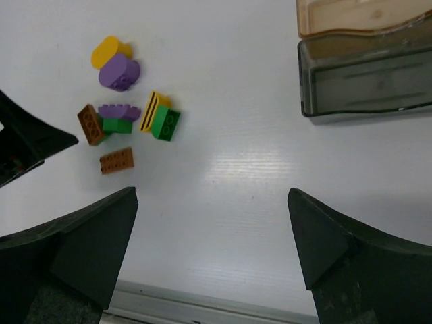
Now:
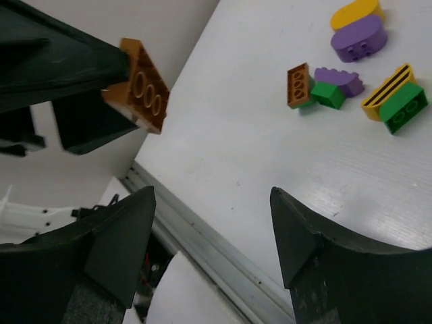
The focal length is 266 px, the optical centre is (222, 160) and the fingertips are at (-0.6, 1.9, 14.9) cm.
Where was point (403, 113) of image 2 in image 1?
[167, 126]
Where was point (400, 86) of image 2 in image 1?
[155, 109]
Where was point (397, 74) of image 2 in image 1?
[151, 100]
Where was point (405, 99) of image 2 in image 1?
[162, 117]
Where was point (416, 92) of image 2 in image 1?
[166, 111]
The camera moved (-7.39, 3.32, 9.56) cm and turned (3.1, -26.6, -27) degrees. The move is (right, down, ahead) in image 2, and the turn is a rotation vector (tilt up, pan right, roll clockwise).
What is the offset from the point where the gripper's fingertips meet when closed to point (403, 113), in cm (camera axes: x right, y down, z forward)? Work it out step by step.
In image 1: (167, 126)
Lens distortion: small
Corrected for the turn = (167, 126) rotated by (-3.1, 26.6, 27) degrees = (307, 147)
Shift in x = 307 - 403 = -96 px
Pixels from centre = 307 - 222 = 85 px
Depth = (focal length * move right - pixels from centre * move ahead) / shift = (266 * (-7.39) - 85 * 9.56) / (-96) = (-1965.74 - 812.6) / (-96) = -2778.34 / (-96) = 28.9 cm
Right of the camera: about 20.0 cm
Down from the camera: about -5.1 cm
From the fingertips = (right, down, depth) - fingertips = (20.0, -5.1, 28.9) - (-0.6, 1.9, 14.9) = (20.6, -7.0, 14.0) cm
Between the fingers? no
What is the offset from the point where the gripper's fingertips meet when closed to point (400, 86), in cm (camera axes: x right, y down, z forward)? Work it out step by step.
In image 1: (155, 109)
Lens distortion: small
Corrected for the turn = (155, 109) rotated by (-3.1, 26.6, 27) degrees = (304, 127)
Shift in x = 304 - 400 = -96 px
Pixels from centre = 304 - 222 = 82 px
Depth = (focal length * move right - pixels from centre * move ahead) / shift = (266 * (-7.39) - 82 * 9.56) / (-96) = (-1965.74 - 783.92) / (-96) = -2749.66 / (-96) = 28.6 cm
Right of the camera: about 19.5 cm
Down from the camera: about -8.1 cm
From the fingertips = (right, down, depth) - fingertips = (19.5, -8.1, 28.6) - (-0.6, 1.9, 14.9) = (20.1, -10.0, 13.7) cm
Between the fingers? no
